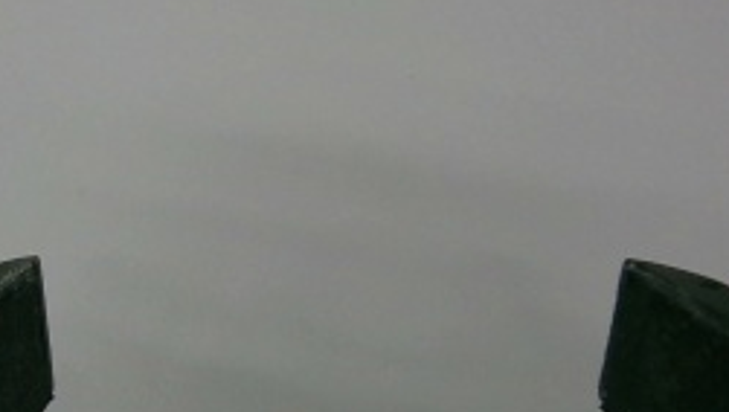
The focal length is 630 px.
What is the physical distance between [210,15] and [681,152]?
139 millimetres

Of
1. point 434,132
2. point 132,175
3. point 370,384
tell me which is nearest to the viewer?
point 370,384

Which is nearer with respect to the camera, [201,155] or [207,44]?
[201,155]

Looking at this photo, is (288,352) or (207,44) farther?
(207,44)

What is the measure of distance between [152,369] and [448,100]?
0.358ft

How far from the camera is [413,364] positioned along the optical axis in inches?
5.16

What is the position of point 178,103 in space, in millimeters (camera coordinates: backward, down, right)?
(-169, -28, -51)

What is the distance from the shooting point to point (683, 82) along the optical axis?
7.86 inches

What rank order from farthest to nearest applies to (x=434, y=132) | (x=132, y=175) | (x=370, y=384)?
(x=434, y=132)
(x=132, y=175)
(x=370, y=384)

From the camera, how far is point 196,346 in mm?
126

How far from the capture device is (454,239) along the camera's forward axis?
153mm

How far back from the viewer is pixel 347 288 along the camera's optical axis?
0.460 feet

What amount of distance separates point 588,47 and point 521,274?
3.53 inches

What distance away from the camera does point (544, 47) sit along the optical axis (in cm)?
20.2

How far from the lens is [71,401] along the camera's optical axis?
0.115 metres

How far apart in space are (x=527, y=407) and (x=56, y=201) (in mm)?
115

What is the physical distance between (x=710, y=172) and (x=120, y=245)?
15.0 cm

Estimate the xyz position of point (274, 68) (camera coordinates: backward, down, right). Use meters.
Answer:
(-0.183, -0.040, -0.026)

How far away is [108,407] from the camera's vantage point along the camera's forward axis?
11.5cm

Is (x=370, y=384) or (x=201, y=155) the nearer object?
(x=370, y=384)

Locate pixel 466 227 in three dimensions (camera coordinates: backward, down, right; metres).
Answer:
(-0.155, 0.005, 0.023)

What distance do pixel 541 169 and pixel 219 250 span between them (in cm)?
8.5

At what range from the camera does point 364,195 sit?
0.516 feet
